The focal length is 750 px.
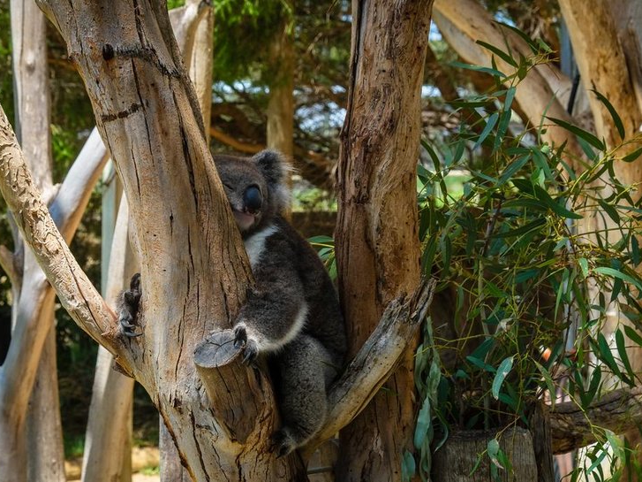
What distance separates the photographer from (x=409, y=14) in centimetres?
214

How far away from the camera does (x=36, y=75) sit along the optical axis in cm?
429

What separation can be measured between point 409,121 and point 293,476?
42.9 inches

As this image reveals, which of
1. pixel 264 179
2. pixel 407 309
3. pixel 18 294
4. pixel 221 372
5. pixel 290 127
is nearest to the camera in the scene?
pixel 221 372

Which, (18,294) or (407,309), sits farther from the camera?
(18,294)

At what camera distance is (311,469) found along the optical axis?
2.51 metres

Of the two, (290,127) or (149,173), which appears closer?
(149,173)

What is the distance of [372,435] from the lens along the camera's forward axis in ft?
7.79

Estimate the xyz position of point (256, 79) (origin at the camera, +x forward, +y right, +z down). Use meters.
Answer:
(6.71, -0.58, -1.44)

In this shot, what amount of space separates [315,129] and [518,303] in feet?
17.9

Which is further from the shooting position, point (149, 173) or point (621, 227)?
point (621, 227)

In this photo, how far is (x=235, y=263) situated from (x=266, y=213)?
2.25 feet

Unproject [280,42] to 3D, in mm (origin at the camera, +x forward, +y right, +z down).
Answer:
(5990, -324, -1584)

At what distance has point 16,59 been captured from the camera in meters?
4.32

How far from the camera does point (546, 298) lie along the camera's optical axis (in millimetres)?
3586

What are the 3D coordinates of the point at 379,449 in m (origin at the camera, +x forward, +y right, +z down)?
(2.36, 0.18, 0.65)

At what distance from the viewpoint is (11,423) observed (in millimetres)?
4102

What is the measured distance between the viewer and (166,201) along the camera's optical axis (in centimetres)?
193

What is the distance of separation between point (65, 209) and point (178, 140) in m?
2.35

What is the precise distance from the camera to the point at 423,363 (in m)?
2.45

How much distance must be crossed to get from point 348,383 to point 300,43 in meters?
5.32

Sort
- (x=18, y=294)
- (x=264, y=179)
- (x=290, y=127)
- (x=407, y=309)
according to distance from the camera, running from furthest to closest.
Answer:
(x=290, y=127) > (x=18, y=294) > (x=264, y=179) > (x=407, y=309)

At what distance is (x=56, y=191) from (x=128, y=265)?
0.56 meters
